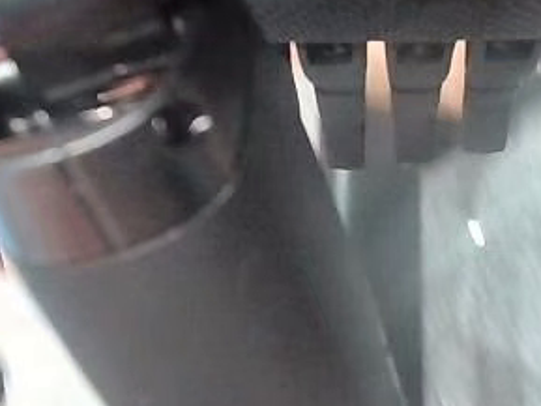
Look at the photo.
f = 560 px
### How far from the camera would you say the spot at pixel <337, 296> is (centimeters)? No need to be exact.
Approximately 9 centimeters.

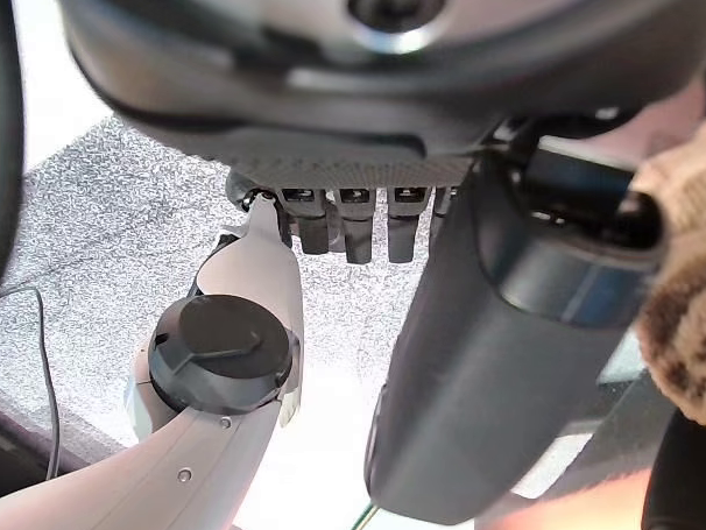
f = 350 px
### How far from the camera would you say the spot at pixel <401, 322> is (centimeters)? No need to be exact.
Approximately 63 centimeters.

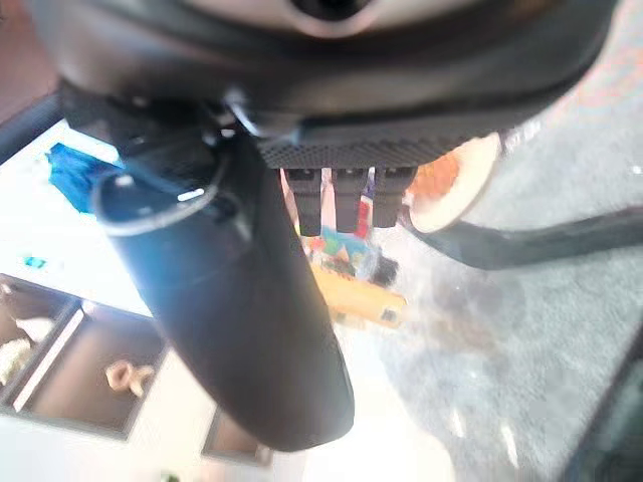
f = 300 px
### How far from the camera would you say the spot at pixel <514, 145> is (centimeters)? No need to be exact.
Approximately 44 centimeters.

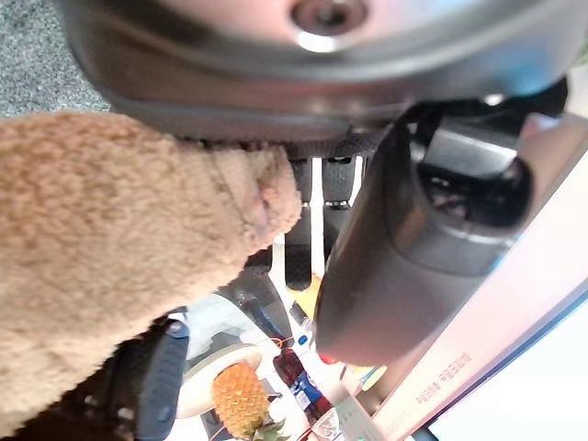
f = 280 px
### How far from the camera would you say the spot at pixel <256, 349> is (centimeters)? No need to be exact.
Approximately 58 centimeters.

